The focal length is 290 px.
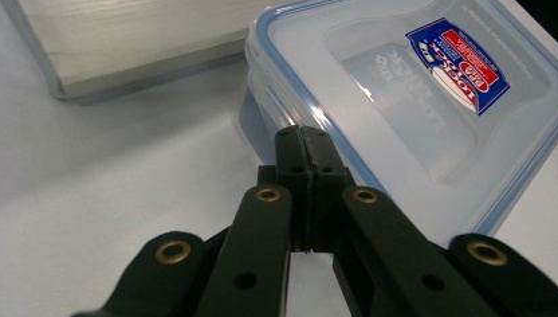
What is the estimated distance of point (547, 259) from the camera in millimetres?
209

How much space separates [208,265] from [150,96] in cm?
12.4

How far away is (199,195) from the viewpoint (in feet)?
0.478

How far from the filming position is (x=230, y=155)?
16.0 centimetres

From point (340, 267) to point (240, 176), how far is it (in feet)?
0.287

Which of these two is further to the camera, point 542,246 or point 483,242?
point 542,246

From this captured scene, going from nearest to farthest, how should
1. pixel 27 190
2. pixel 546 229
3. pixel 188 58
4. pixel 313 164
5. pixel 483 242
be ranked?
1. pixel 483 242
2. pixel 313 164
3. pixel 27 190
4. pixel 188 58
5. pixel 546 229

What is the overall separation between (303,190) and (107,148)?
10.7 centimetres

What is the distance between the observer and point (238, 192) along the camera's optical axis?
6.01 inches

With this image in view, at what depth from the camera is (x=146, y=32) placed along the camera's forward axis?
0.538 feet

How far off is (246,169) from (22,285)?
4.03 inches

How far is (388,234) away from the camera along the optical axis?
0.204 feet

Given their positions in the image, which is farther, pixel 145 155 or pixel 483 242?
pixel 145 155

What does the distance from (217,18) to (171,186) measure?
0.114 meters

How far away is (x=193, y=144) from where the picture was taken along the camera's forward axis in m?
0.156

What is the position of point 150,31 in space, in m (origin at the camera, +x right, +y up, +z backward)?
(-0.073, 0.072, -0.165)

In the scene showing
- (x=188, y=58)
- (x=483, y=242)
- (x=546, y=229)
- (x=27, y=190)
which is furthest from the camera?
(x=546, y=229)

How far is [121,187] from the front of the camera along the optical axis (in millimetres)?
135

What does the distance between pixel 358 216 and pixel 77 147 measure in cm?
13.4

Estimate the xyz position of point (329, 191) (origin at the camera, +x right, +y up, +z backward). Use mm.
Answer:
(14, -9, -83)

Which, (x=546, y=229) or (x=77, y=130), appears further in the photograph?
(x=546, y=229)

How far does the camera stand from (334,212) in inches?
3.29

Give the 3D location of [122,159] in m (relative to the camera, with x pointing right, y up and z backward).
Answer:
(-0.076, 0.000, -0.141)
